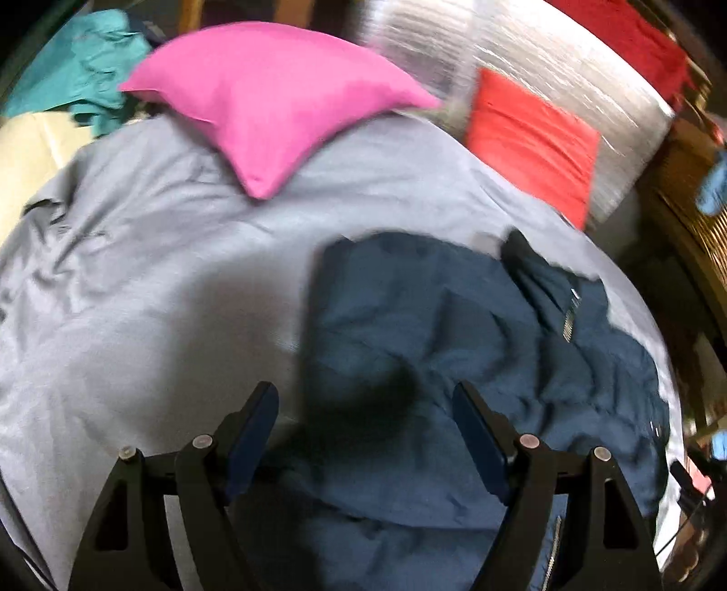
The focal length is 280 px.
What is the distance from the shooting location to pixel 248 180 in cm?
22.7

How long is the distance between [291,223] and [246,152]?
0.086 metres

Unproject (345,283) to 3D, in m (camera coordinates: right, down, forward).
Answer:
(-0.011, -0.018, 0.180)

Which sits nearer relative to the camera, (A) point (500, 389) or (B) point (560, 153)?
(A) point (500, 389)

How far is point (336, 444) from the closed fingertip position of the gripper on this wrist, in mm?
36

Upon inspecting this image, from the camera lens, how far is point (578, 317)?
22.5cm

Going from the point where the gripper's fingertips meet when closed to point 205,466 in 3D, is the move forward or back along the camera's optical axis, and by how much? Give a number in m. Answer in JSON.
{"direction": "back", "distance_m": 0.071}

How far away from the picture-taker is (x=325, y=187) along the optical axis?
311 mm

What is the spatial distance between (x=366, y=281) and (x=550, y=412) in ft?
0.519

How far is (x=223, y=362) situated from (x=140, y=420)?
7.4 centimetres

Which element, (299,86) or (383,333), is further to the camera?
(299,86)

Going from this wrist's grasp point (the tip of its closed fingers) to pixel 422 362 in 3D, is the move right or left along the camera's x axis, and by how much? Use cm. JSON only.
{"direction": "right", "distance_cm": 3.5}

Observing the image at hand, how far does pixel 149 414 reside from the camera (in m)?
0.132

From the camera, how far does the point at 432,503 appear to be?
11.8 centimetres

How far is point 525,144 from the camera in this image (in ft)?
1.645

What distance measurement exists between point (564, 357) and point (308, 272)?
22.0 centimetres

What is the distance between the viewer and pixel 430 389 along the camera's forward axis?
0.153 metres

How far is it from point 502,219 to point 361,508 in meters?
0.416

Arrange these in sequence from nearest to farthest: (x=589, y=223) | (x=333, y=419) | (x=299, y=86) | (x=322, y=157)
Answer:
1. (x=333, y=419)
2. (x=299, y=86)
3. (x=322, y=157)
4. (x=589, y=223)

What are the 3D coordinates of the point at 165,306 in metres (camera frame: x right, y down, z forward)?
(-0.151, -0.004, 0.175)

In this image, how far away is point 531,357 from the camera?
0.592 ft

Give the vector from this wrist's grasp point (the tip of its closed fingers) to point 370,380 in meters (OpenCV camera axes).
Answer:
(0.004, 0.003, 0.021)

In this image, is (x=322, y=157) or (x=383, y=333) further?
(x=322, y=157)

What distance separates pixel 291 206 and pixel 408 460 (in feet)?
0.827

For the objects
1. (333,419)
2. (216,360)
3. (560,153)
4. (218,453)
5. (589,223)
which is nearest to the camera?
(218,453)

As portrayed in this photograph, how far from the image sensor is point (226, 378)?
6.38 inches

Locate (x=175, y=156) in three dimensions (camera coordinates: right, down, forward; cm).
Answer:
(-24.7, -20.4, 26.4)
